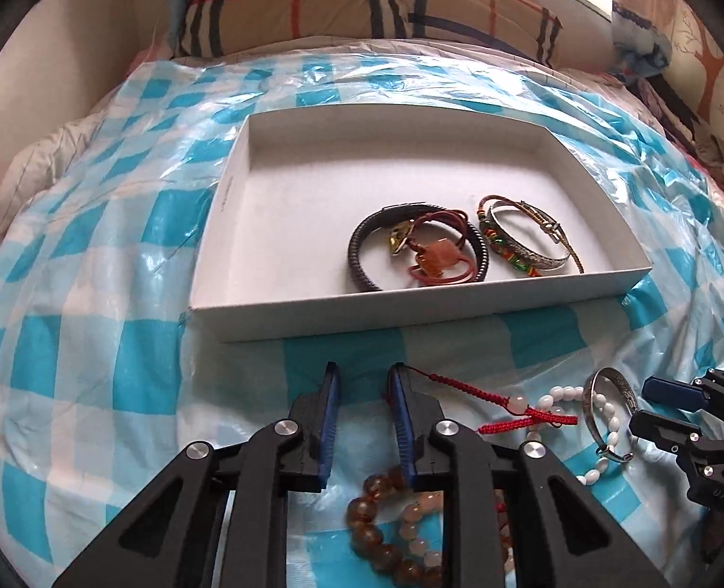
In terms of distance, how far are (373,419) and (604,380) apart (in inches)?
5.48

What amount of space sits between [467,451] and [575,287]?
0.406ft

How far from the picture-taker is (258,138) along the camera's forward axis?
21.0cm

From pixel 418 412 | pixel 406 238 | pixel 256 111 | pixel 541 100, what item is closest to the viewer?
pixel 418 412

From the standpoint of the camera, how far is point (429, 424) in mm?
82

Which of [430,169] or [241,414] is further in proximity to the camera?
[430,169]

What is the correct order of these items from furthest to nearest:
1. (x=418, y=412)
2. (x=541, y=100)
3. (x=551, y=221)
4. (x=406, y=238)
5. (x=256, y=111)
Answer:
(x=541, y=100) > (x=256, y=111) > (x=551, y=221) > (x=406, y=238) > (x=418, y=412)

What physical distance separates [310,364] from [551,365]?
0.125 metres

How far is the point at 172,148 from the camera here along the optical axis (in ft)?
0.754

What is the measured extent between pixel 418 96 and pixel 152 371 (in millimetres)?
434

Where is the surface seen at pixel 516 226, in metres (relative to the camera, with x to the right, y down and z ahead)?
(0.112, -0.049, 0.187)

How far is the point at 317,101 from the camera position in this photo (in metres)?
0.305

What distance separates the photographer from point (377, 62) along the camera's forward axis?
17.64 inches

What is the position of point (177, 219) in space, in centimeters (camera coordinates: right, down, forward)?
(-13.4, -5.4, 17.7)

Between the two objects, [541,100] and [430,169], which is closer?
[430,169]

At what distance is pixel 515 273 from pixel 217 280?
0.556 ft

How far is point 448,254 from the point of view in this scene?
14.8 centimetres

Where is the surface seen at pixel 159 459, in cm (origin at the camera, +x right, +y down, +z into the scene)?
(-9.8, 7.9, 9.8)

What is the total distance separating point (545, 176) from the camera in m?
0.229

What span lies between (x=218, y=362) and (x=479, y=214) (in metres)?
0.176

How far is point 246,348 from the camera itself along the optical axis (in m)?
0.132

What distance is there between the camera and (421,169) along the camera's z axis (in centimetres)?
21.2

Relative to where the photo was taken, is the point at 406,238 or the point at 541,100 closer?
the point at 406,238
